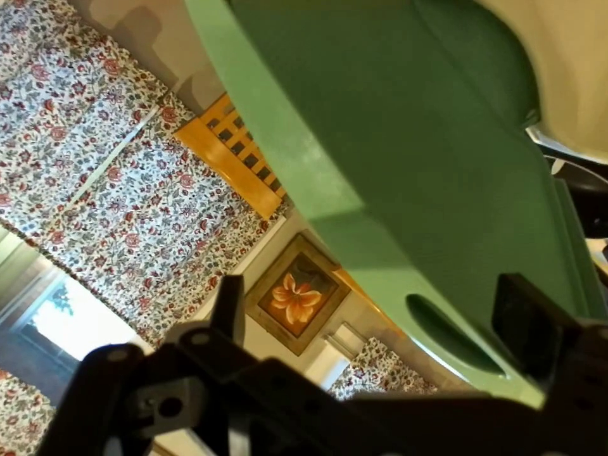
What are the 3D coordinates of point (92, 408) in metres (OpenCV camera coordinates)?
(-0.041, 0.035, 0.088)

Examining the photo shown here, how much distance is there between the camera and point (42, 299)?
1.670m

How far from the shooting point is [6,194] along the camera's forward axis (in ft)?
4.989

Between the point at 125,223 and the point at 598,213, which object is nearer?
the point at 598,213

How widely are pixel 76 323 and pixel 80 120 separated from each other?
748mm

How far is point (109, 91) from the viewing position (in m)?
1.629

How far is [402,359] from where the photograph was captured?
1.897 m

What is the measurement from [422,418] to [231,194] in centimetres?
169.6

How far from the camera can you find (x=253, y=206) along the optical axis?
5.500ft

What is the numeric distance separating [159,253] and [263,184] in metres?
0.454

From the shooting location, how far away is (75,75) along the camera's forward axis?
5.210 ft

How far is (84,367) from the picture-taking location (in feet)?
0.333

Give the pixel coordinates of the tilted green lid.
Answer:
(414, 158)

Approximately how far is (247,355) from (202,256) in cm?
164.9

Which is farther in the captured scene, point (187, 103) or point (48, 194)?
point (187, 103)

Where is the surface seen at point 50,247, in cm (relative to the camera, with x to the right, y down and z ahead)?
(-86.8, 6.8, 155.7)

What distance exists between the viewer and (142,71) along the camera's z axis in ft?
5.457
